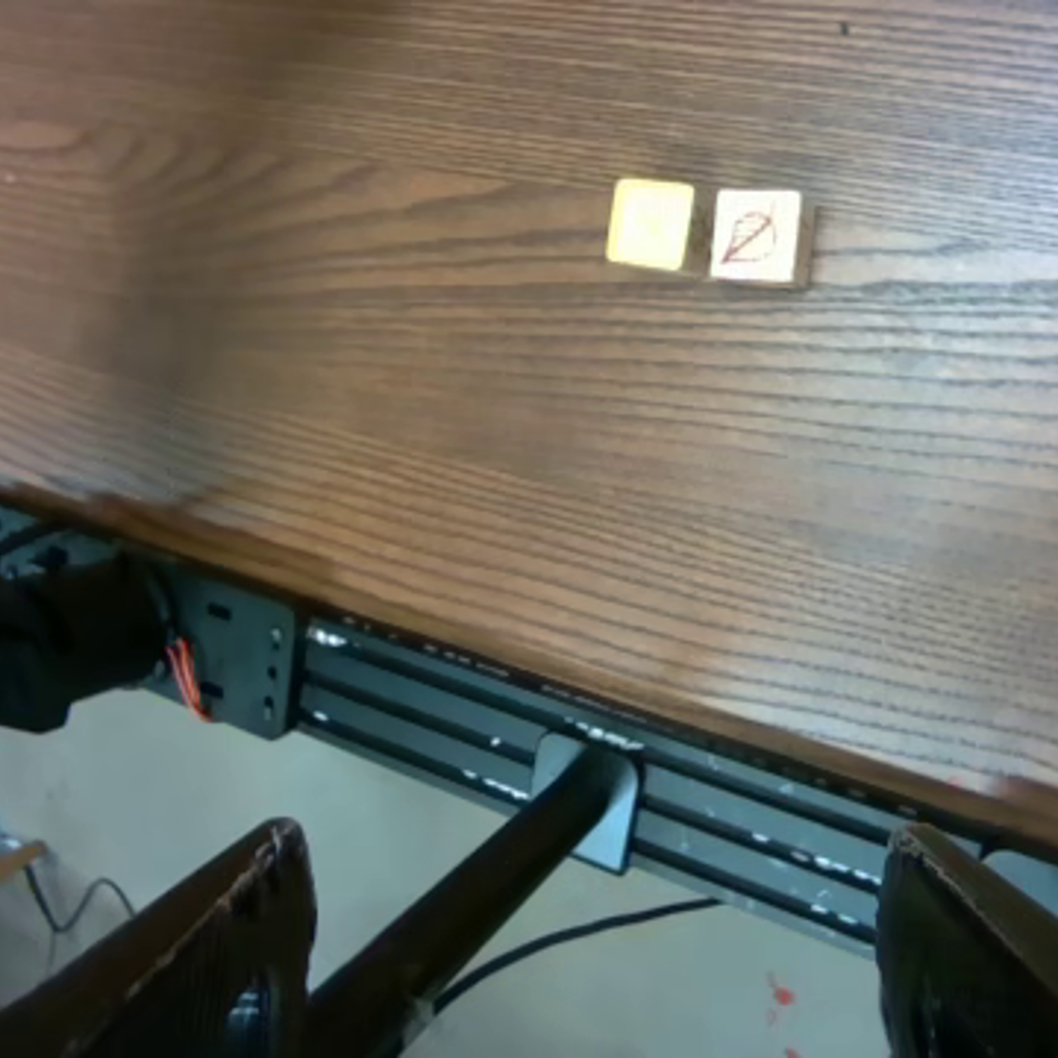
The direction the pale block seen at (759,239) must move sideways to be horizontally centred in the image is left.
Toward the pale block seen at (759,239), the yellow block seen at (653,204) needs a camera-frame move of 1.4 inches right, 0.7 inches down and 0.5 inches back.
